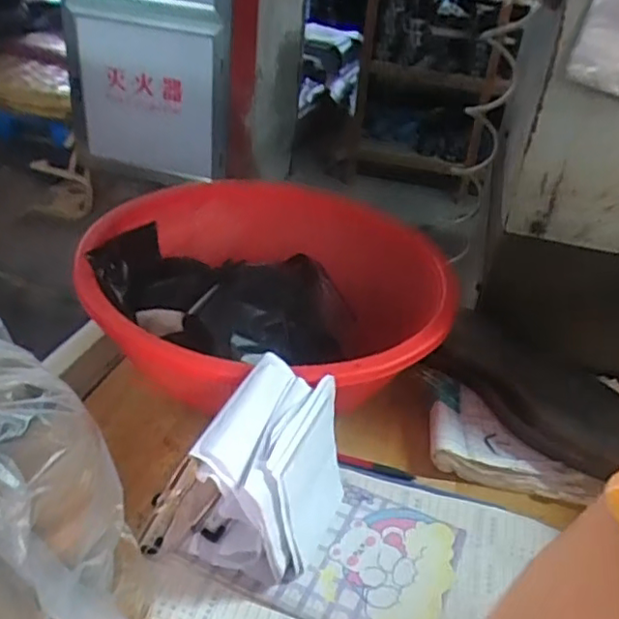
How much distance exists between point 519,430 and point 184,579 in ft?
1.228

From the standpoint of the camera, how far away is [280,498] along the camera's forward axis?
1.519 feet

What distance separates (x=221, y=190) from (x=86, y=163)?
2.089 meters

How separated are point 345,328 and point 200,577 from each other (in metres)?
0.316

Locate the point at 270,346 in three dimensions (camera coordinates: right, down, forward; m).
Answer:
(-0.041, 0.039, 0.657)

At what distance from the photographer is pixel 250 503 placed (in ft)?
1.471

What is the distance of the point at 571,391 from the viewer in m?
0.648

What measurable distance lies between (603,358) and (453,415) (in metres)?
0.235

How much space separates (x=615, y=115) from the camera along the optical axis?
0.631m

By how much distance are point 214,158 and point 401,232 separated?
1.728 metres

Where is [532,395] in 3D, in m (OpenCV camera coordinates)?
(0.224, 0.086, 0.626)

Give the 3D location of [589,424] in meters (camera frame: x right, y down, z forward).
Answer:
(0.278, 0.114, 0.621)

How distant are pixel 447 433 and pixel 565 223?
27.7cm

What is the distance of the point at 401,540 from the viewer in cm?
54.6

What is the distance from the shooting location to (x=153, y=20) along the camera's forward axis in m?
2.198

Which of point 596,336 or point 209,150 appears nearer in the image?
point 596,336

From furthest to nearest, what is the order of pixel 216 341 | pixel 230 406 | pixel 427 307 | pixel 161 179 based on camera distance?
1. pixel 161 179
2. pixel 427 307
3. pixel 216 341
4. pixel 230 406

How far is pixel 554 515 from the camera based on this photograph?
24.37 inches

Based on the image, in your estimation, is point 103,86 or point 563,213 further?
point 103,86

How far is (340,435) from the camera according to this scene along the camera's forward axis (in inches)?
26.54

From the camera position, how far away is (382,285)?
88.5cm

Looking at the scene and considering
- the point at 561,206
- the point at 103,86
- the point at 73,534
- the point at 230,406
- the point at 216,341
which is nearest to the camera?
the point at 73,534

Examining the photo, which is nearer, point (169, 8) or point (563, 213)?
point (563, 213)
